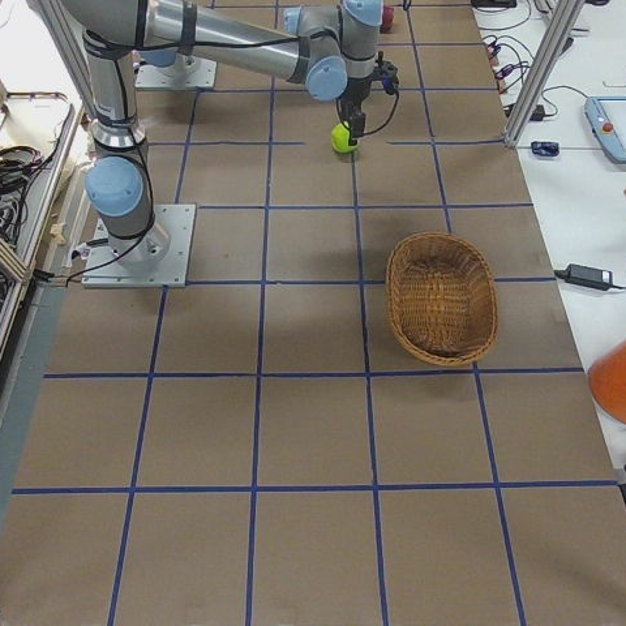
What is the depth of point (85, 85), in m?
1.226
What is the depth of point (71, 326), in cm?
112.2
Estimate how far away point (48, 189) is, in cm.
222.8
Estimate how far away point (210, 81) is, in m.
1.548
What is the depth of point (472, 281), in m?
1.137
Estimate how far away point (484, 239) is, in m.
1.243
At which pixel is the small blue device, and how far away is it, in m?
(543, 149), 1.491 m
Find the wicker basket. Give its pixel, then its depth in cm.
(442, 294), 114.1 cm
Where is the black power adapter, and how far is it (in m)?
(573, 274), 1.257 m
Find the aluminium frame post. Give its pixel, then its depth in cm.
(552, 42), 113.4 cm
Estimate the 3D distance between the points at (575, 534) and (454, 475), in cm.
23.6
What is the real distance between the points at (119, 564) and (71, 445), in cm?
25.8
